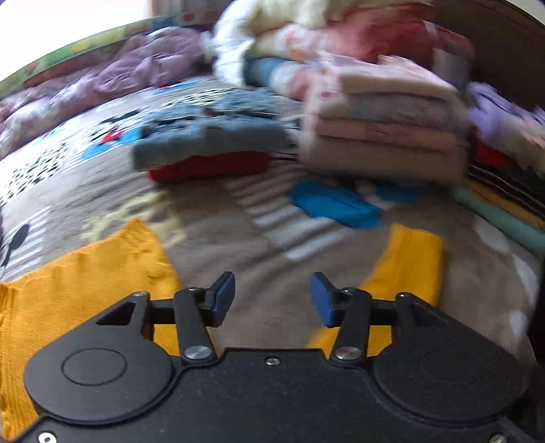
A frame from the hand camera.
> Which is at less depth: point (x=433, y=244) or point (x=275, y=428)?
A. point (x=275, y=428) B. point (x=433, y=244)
A. point (x=275, y=428)
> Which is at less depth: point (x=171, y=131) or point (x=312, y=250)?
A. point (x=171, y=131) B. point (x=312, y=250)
B. point (x=312, y=250)
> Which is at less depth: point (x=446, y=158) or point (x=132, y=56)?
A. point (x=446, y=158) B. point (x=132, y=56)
A. point (x=446, y=158)
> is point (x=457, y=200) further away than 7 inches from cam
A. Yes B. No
A. Yes
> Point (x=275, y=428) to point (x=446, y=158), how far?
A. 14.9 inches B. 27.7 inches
A. 14.9 inches
